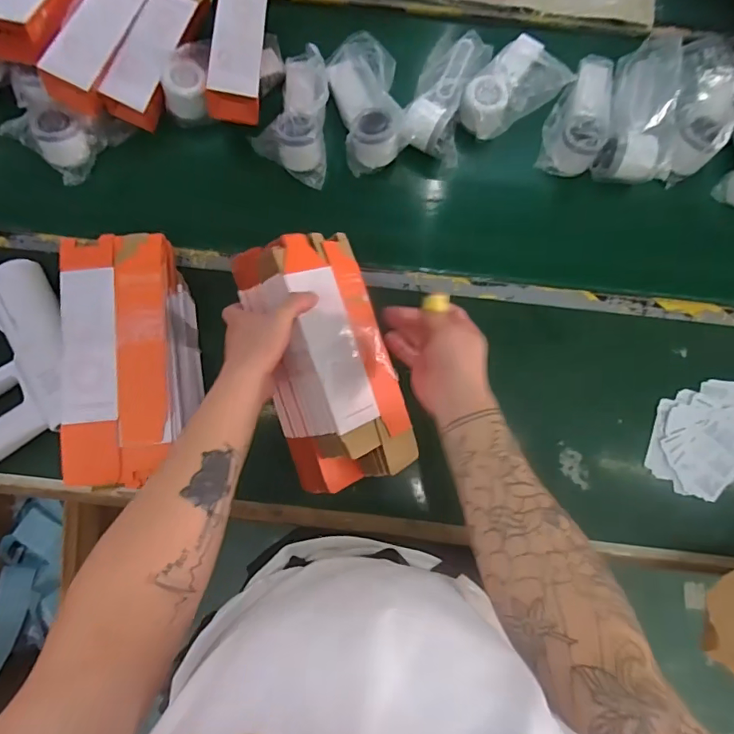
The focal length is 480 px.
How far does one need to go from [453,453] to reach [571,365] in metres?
0.300

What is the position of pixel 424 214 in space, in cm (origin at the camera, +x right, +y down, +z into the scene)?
(9.2, -24.2, 76.9)

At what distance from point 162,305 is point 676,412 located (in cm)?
65.6

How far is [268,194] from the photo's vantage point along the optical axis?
773 mm

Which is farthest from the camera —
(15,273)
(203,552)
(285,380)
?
(15,273)

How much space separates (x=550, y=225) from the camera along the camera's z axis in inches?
29.15

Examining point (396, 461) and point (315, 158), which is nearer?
point (396, 461)

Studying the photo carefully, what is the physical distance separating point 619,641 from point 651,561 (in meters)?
0.354

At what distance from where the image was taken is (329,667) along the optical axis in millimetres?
268

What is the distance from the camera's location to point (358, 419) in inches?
20.59

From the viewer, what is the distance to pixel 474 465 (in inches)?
16.32

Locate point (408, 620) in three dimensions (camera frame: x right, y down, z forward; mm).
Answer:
(28, 166, 318)

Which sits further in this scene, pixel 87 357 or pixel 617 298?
pixel 617 298

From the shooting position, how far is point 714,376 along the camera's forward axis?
65.2cm

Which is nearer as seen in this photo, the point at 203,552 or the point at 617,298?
the point at 203,552

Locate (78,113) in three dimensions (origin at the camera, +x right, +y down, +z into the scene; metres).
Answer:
(-0.381, -0.335, 0.641)

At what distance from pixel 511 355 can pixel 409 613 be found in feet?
1.331

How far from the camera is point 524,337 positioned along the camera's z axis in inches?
25.52

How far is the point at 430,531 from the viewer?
0.605 m

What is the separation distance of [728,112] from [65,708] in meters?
0.931

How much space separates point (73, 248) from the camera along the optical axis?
563 mm

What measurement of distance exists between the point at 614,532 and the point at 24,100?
3.168ft

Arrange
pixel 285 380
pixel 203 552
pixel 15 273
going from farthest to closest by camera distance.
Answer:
pixel 15 273, pixel 285 380, pixel 203 552
